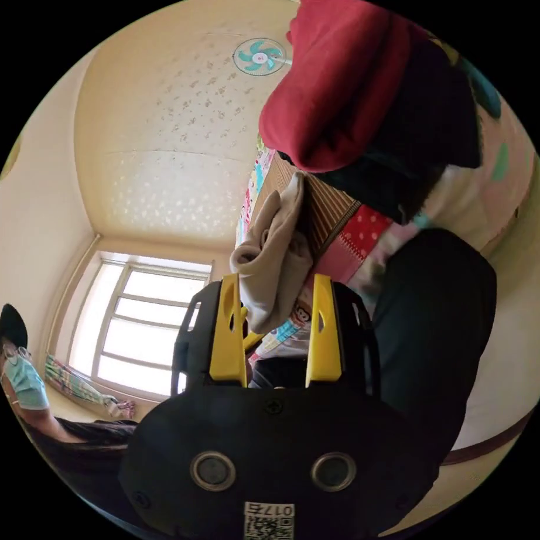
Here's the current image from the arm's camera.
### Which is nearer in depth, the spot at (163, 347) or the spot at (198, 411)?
The spot at (198, 411)

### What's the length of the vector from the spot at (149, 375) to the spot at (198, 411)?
7.0 feet

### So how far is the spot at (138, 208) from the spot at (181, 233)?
2.3 feet

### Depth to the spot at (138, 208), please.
5.4 feet

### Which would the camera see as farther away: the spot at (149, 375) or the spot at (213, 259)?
The spot at (213, 259)

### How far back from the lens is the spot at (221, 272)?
7.1 feet

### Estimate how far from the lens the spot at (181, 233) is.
6.7 feet

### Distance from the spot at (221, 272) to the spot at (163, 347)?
4.0 feet

